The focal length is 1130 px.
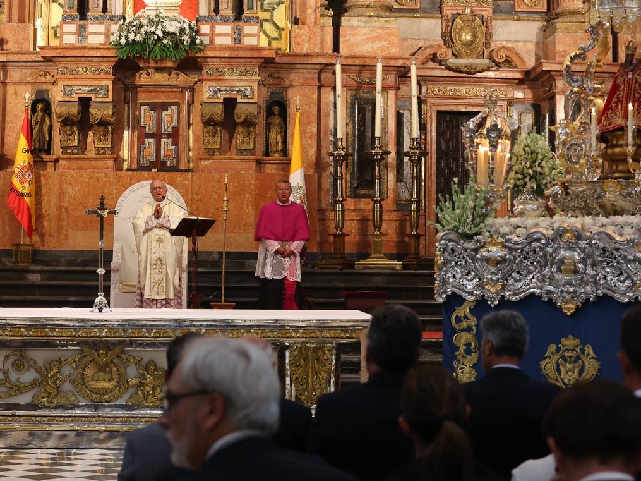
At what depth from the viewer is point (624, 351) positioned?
322cm

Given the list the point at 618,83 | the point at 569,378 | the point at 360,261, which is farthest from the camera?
the point at 360,261

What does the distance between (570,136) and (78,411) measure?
14.1 feet

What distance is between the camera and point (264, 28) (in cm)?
1656

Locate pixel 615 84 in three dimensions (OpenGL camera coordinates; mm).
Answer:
(2415, 1277, -9214)

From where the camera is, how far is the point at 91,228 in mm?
15191

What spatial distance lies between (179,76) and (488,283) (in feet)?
29.6

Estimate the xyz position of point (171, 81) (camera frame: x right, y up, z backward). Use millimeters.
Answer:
(-2085, 2226, -15753)

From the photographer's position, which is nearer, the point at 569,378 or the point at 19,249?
the point at 569,378

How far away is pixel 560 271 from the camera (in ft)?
24.9

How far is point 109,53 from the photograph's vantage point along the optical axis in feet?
49.9

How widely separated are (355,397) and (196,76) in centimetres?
1259

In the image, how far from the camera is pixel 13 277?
45.8 ft

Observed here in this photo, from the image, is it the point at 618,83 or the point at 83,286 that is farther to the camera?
the point at 83,286

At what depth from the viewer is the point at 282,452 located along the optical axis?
2.43 meters

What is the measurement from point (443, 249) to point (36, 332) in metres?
3.05

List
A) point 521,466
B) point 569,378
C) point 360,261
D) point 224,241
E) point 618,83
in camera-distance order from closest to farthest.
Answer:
1. point 521,466
2. point 569,378
3. point 618,83
4. point 224,241
5. point 360,261

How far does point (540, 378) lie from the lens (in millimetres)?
7528

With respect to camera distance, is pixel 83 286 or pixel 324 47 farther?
pixel 324 47

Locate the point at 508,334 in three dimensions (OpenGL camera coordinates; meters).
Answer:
(0.66, -0.33, -3.98)

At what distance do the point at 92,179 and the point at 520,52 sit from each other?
6.65 m

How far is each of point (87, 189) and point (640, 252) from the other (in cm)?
935

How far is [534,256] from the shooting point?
7671 millimetres
